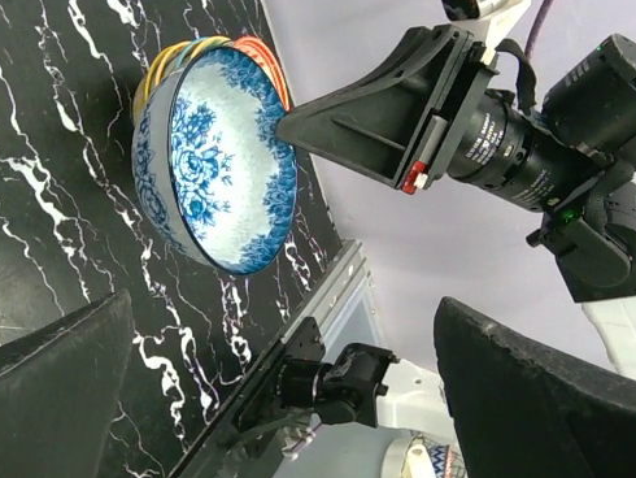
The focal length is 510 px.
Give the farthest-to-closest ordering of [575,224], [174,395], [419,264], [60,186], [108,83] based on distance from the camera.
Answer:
[419,264] > [174,395] > [108,83] > [60,186] > [575,224]

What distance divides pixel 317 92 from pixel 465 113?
1.546ft

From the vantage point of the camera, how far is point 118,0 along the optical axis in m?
0.46

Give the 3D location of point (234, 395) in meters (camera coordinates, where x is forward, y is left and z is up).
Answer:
(0.588, 0.098, -0.182)

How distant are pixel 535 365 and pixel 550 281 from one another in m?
0.73

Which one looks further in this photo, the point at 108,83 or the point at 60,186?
the point at 108,83

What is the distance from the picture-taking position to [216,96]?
0.29 meters

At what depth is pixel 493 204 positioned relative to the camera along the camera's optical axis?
73.5 centimetres

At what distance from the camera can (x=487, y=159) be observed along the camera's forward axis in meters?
0.33

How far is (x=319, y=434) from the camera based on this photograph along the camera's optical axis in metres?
0.74

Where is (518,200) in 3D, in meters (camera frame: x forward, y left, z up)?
(0.366, -0.141, 0.027)

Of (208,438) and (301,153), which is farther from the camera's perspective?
(301,153)

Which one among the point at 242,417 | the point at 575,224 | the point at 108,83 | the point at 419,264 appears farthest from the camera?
the point at 419,264

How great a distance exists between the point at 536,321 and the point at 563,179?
0.51 metres

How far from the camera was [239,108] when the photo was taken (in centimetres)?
29.7

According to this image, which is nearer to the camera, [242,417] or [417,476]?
[242,417]

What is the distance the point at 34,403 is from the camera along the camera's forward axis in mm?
88

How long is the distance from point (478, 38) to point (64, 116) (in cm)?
32.0

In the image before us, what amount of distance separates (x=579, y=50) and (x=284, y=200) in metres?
0.47

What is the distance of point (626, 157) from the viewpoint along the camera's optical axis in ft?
1.07

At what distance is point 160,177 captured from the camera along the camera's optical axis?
0.22 metres

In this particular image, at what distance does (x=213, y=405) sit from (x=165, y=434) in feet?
0.23

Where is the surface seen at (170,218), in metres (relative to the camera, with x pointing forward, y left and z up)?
(0.232, 0.068, 0.009)
